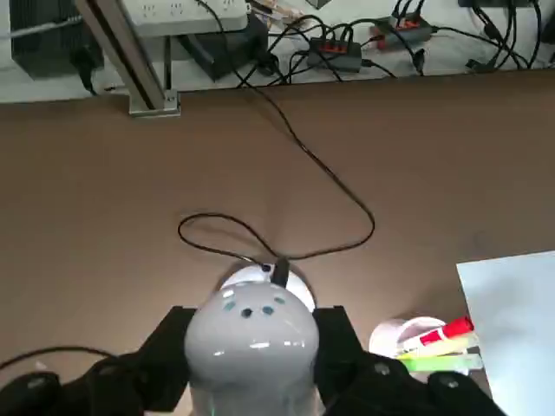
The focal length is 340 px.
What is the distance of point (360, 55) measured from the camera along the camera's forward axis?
0.580 metres

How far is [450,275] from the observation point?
0.500m

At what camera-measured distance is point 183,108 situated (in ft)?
1.852

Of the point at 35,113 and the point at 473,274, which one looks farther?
the point at 35,113

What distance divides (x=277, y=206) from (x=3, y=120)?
473 mm

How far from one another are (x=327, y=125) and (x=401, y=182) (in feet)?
0.508

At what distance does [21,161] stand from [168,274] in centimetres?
30.5

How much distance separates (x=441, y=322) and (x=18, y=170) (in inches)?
25.43

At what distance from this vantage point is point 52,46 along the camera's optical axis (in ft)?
1.795

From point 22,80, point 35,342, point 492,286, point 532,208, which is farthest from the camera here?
point 22,80

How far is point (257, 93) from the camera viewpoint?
22.81 inches

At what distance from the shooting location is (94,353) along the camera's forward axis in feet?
1.480

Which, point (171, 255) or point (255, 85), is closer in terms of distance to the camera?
point (171, 255)

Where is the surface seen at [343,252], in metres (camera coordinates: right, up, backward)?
(0.095, -0.062, -0.504)

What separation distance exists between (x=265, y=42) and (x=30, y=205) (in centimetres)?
46.3

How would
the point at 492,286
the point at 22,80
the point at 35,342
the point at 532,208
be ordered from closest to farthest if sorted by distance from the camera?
the point at 35,342 < the point at 492,286 < the point at 532,208 < the point at 22,80

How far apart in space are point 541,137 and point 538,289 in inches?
10.43

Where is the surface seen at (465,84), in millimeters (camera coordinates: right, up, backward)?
(334, 230, -601)

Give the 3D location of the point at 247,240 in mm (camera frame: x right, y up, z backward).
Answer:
(-49, -43, -504)

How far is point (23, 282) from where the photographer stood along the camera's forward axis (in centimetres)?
47.4

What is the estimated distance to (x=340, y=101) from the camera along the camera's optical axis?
579 mm

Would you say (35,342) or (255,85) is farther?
(255,85)

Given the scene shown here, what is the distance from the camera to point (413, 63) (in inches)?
24.08
